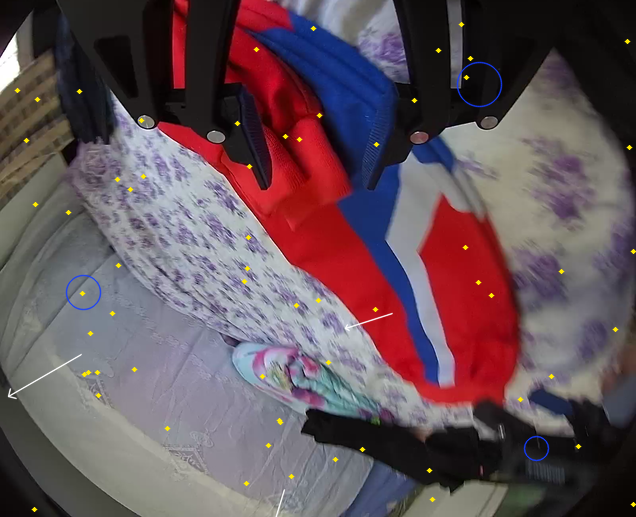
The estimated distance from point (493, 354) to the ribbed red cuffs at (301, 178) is twenty-one centimetres.
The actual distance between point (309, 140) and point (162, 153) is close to thirty-one centimetres.
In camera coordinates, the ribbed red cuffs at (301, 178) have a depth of fourteen centimetres.
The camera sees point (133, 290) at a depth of sixty-seven centimetres.
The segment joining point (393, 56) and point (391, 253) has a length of fourteen centimetres.
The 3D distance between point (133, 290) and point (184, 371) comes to thirty-four centimetres.
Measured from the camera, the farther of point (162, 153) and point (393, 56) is point (162, 153).
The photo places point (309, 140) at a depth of thirteen centimetres.
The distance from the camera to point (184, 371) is seventy centimetres.
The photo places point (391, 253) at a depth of eighteen centimetres.
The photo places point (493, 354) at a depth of fifteen centimetres.
